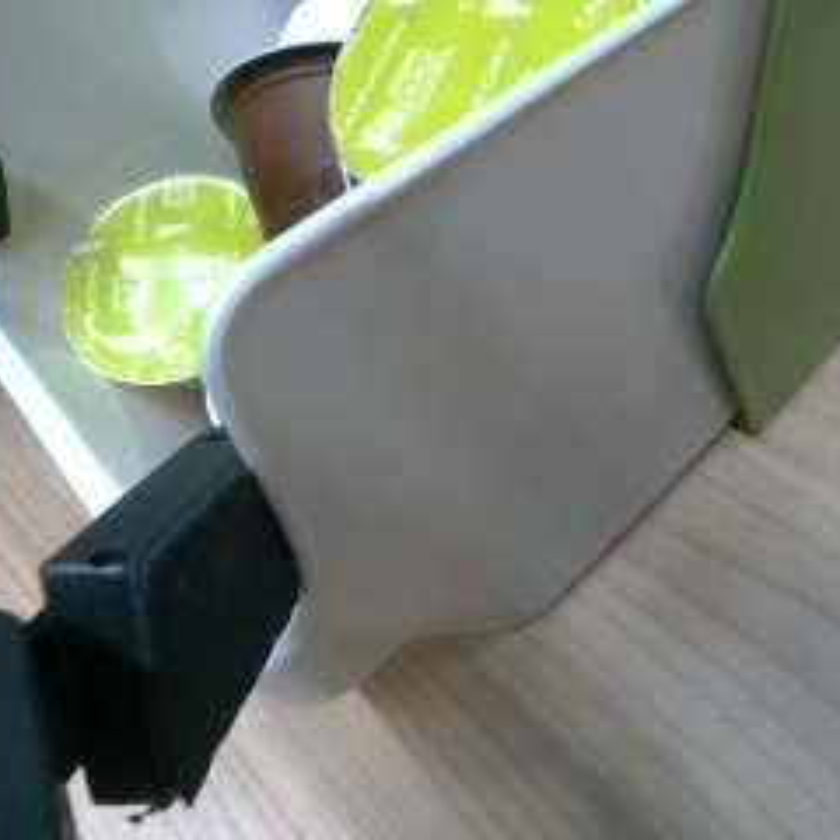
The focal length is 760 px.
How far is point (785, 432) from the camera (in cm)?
18.7
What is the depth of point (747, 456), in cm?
18.4
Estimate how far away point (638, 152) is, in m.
0.095
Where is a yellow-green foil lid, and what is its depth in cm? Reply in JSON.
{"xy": [159, 250], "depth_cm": 16.0}
